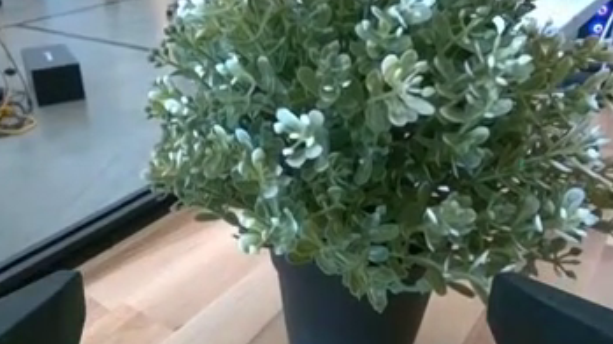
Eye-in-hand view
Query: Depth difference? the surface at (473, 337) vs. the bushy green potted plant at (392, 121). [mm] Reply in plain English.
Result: 121 mm, approximately.
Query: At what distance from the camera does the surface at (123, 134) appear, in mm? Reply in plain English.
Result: About 2837 mm from the camera.
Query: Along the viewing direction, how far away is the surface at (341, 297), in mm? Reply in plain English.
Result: Roughly 257 mm from the viewpoint.
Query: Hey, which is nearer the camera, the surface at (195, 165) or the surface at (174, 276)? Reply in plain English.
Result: That would be the surface at (195, 165).
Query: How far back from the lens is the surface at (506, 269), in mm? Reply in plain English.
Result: It's roughly 196 mm from the lens.
